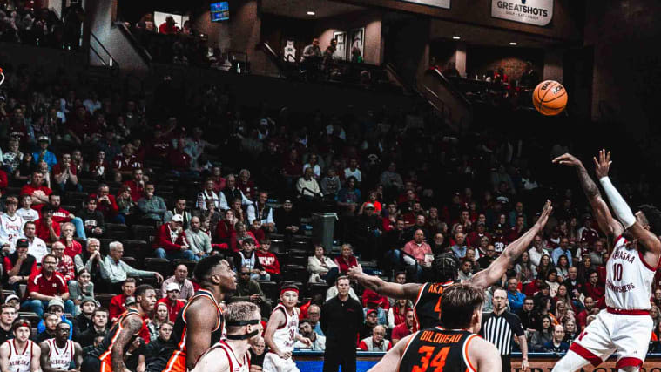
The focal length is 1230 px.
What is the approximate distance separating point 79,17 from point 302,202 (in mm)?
7499

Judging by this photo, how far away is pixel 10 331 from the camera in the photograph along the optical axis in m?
14.9

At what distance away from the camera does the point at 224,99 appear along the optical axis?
90.1 feet

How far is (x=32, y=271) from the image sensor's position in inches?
658

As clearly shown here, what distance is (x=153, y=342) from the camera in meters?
14.1

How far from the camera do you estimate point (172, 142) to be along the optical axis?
24.0 meters

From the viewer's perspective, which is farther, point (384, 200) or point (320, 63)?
point (320, 63)

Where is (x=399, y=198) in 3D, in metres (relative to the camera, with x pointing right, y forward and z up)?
(1.41, 25.23, -0.25)

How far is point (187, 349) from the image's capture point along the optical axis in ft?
24.9

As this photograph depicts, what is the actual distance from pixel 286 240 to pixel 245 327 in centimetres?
1525

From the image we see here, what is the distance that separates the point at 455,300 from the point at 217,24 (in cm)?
2641

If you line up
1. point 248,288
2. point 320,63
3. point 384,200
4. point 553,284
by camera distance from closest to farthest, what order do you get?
point 248,288 < point 553,284 < point 384,200 < point 320,63

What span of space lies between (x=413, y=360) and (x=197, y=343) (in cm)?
208

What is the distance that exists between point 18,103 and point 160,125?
10.6ft

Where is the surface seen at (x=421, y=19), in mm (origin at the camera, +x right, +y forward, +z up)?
(2461, 33218, 4463)

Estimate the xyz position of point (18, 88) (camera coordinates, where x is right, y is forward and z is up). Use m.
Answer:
(-5.93, 23.66, 1.85)

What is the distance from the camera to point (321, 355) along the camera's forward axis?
55.7 feet

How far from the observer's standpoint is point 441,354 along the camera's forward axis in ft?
18.6

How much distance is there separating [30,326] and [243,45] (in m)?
15.8

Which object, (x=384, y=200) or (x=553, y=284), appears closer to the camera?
(x=553, y=284)

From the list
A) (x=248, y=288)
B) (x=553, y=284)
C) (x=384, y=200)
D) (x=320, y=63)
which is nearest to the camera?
(x=248, y=288)

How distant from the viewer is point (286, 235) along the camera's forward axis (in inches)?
889
